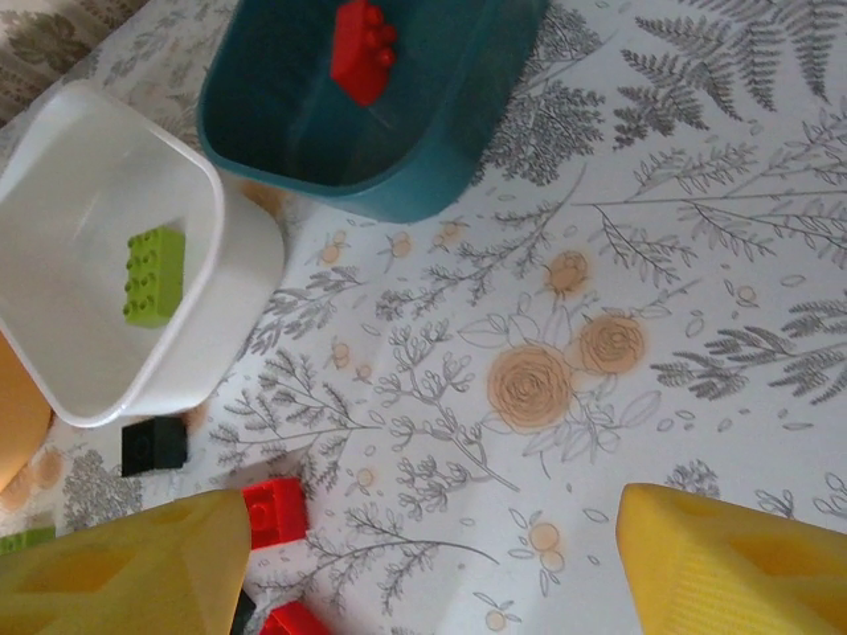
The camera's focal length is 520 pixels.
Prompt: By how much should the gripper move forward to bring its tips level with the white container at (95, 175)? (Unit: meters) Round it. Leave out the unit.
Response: 0.35

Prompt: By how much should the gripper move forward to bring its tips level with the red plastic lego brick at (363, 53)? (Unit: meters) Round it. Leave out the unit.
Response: 0.26

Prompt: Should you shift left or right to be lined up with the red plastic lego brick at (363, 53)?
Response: left

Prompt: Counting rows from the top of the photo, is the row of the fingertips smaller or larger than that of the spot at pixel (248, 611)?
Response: smaller

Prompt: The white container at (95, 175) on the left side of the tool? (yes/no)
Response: yes

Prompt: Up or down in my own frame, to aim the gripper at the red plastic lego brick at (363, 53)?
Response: up

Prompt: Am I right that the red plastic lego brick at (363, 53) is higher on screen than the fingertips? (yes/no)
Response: yes

